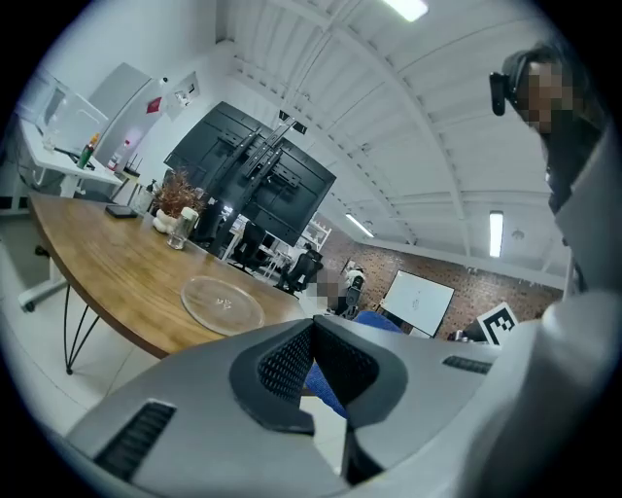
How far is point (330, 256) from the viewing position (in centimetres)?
491.5

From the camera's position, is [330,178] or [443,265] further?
[443,265]

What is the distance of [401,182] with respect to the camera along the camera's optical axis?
7.695ft

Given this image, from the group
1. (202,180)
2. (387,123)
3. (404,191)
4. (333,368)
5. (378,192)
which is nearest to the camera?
(333,368)

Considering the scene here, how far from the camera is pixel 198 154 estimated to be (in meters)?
0.79

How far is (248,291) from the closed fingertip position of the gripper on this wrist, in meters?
0.53

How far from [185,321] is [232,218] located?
2.334 feet

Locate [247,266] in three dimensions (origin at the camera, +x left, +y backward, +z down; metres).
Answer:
(1.146, -2.434, 0.335)

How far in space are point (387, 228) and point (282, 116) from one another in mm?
4222

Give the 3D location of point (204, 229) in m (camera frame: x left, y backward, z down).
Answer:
(1.485, -1.746, -0.246)

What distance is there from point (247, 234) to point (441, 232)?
4211 mm

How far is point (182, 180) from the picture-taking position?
45.6 cm

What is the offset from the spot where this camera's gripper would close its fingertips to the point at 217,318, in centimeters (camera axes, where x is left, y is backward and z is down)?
(23.7, -18.6, 11.8)

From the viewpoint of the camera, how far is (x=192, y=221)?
472 mm

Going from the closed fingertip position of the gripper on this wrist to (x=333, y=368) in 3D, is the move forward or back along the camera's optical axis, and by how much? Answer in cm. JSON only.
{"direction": "back", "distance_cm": 3.4}

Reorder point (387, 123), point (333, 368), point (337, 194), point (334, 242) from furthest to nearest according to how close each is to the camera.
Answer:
point (334, 242) → point (337, 194) → point (387, 123) → point (333, 368)

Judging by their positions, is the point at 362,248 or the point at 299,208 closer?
the point at 299,208

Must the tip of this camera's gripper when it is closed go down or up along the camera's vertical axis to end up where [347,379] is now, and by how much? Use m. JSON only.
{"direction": "down", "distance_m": 0.020}

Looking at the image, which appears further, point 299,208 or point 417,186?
point 417,186

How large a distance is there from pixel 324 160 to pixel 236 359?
350.6 cm

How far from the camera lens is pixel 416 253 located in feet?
12.05

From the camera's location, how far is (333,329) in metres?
0.08

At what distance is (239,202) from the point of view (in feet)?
2.68

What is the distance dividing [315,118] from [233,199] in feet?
7.24

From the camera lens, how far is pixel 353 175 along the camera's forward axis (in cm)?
294.0

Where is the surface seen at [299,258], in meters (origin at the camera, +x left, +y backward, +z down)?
(0.246, -2.756, 0.214)

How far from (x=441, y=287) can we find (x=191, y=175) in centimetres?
378.4
